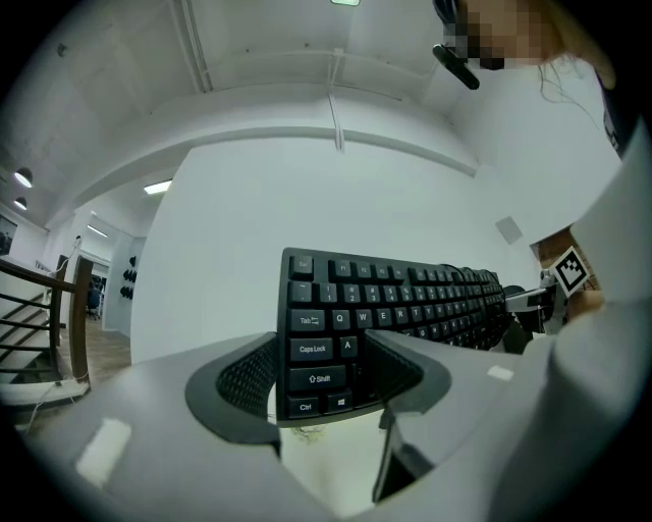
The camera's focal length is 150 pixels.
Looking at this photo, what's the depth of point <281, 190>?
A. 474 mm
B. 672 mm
B

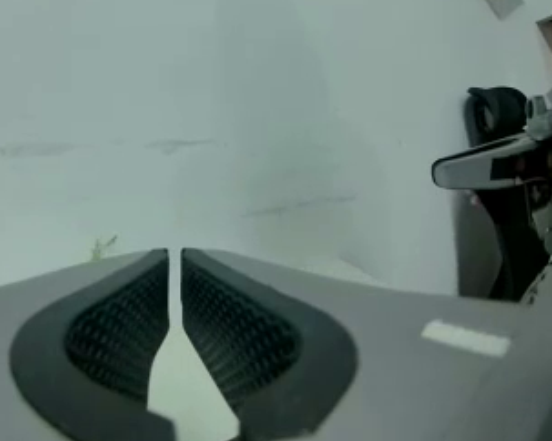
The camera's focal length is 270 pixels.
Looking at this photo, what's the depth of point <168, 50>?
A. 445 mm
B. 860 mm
A

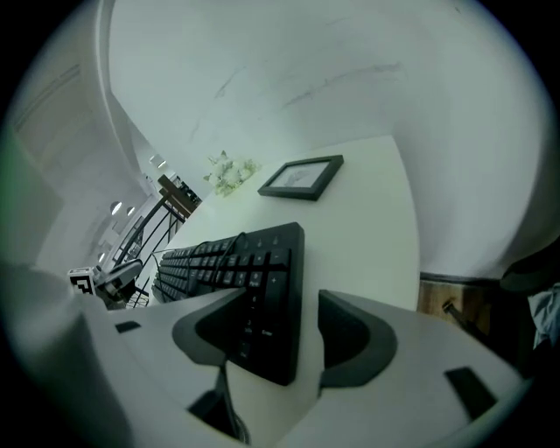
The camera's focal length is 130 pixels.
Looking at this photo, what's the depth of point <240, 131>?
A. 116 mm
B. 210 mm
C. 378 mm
C

